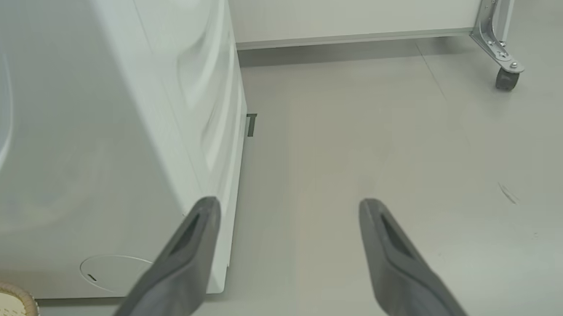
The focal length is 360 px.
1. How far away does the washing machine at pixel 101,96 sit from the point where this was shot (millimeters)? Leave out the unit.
226
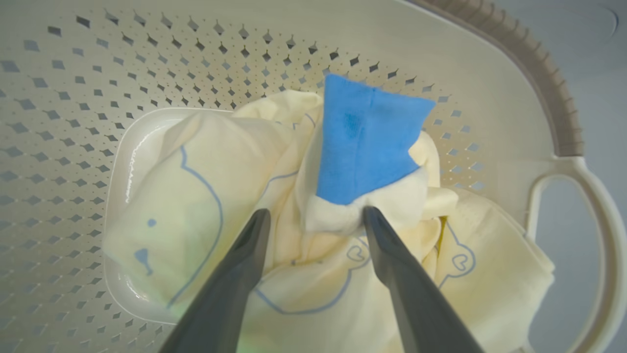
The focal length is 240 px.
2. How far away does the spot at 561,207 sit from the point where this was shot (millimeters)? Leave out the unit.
273
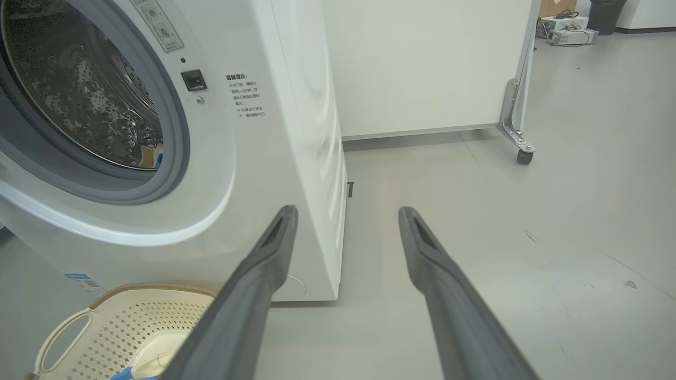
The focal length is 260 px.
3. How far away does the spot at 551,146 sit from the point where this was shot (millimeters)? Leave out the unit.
804
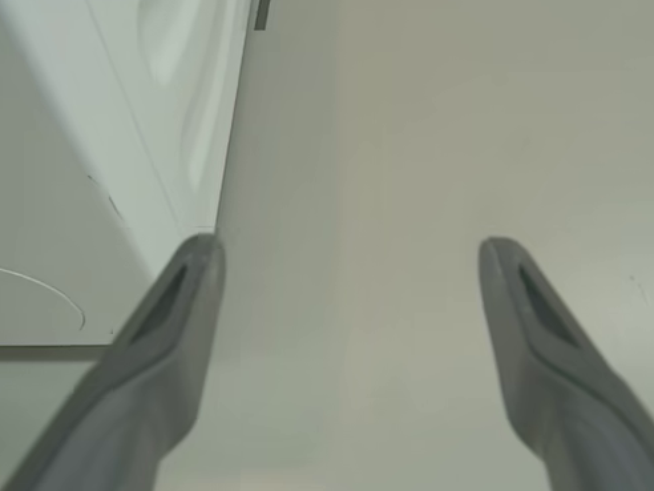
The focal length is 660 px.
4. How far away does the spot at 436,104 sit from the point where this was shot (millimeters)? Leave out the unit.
529
